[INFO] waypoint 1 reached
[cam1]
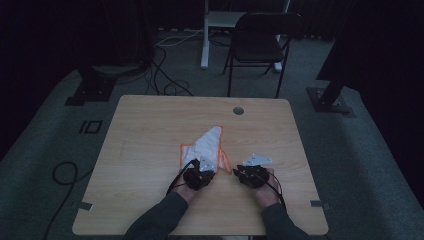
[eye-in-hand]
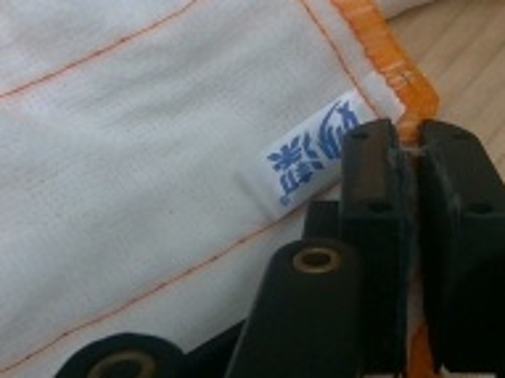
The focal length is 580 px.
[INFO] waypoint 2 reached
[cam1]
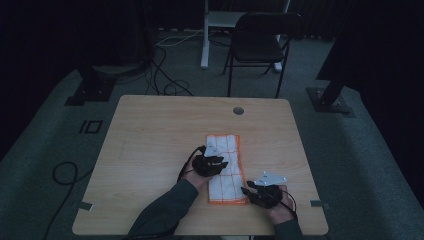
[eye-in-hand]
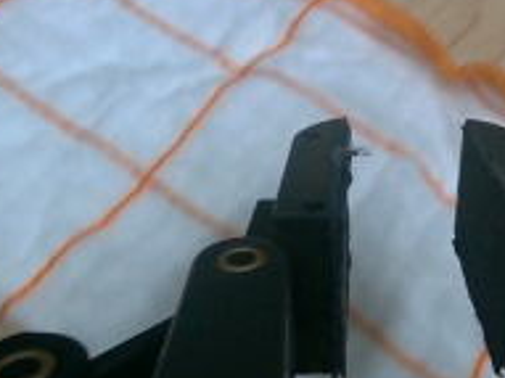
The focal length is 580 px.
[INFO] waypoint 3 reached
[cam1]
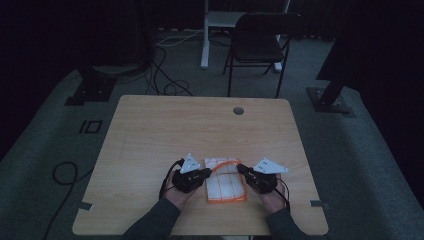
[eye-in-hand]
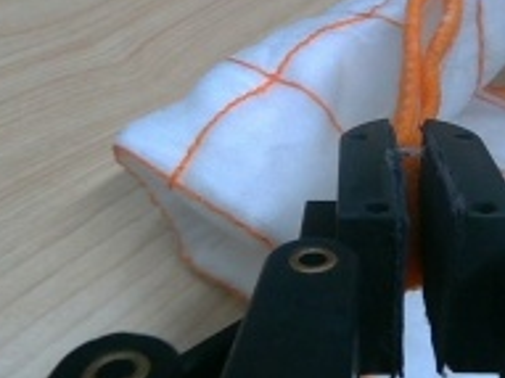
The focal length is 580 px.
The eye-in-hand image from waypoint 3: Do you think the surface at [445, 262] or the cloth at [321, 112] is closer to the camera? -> the surface at [445, 262]
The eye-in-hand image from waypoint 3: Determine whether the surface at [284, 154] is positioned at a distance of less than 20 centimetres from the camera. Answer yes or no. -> yes
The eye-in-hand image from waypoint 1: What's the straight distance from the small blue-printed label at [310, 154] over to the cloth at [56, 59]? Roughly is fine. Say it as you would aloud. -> five centimetres
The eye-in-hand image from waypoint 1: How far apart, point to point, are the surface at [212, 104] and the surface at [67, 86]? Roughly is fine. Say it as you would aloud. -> three centimetres
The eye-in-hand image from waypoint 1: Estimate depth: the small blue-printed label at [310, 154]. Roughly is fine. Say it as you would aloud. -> ten centimetres
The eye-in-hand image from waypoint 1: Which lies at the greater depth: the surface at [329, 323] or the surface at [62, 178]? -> the surface at [62, 178]
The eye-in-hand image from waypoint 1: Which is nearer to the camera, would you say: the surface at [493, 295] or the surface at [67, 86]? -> the surface at [493, 295]
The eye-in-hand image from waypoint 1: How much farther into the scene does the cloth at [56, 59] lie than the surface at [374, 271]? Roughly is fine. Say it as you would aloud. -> four centimetres
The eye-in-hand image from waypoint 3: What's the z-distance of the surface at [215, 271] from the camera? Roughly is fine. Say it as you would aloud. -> seventeen centimetres
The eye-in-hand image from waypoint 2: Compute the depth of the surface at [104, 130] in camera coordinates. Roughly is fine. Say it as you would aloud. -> fifteen centimetres
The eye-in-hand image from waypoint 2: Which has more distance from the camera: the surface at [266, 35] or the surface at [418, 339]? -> the surface at [266, 35]
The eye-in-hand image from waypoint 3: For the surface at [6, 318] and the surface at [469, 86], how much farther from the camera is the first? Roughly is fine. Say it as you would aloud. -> three centimetres
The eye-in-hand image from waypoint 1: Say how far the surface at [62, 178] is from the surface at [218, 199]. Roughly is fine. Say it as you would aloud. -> three centimetres
